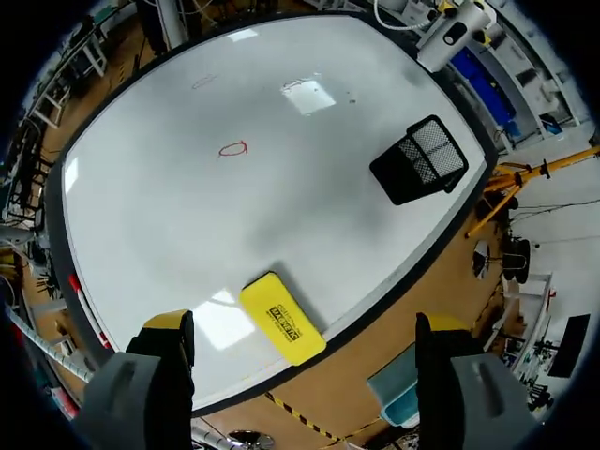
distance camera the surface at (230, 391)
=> Roughly 193 millimetres.
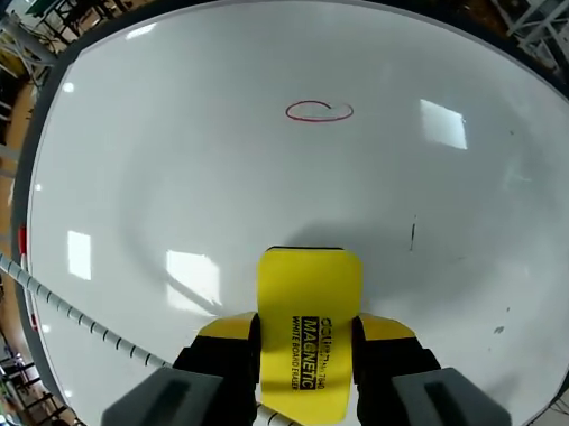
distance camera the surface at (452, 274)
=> Roughly 139 millimetres.
